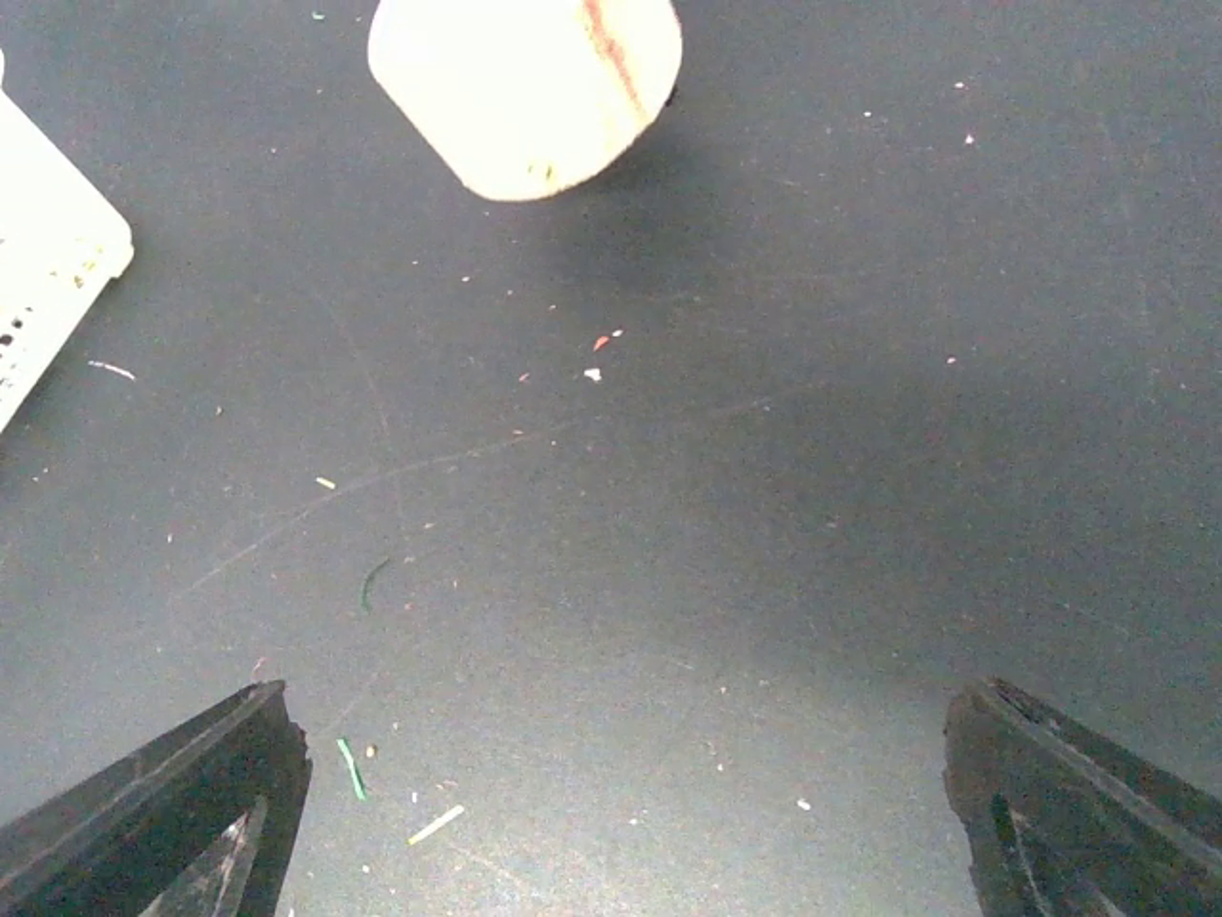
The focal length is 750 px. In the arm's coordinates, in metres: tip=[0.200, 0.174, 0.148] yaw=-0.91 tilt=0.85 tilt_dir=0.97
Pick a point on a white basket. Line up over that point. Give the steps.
White basket: pixel (65, 243)
Spot straight below the gripper: (781, 727)
Offset right in the picture: about -0.340 m
Offset up in the picture: about 0.234 m
Picture right, in the arm's axes = (cos(yaw), sin(yaw)) = (cos(-0.91), sin(-0.91)) = (0.614, -0.790)
Picture up, in the arm's axes = (-sin(yaw), cos(yaw)) = (0.790, 0.614)
Move = offset right * picture right + offset up * picture up = -0.340 * (0.614, -0.790) + 0.234 * (0.790, 0.614) = (-0.024, 0.412) m
Goal = tip + move = (0.200, 0.174) + (-0.024, 0.412) = (0.176, 0.586) m
Length of the move = sqrt((-0.024)^2 + 0.412^2) = 0.413 m
Lined up before moving (within 0.02 m)? 0.413 >= 0.02, so no
